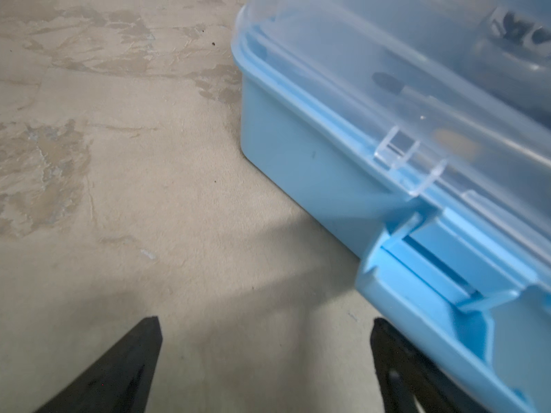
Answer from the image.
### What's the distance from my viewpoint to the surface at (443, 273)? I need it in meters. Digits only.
0.093

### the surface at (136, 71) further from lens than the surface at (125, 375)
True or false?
true

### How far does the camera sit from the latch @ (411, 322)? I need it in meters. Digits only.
0.070

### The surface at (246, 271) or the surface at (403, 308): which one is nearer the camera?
surface at (403, 308)

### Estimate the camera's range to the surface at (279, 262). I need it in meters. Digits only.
0.138

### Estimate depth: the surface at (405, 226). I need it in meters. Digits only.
0.093

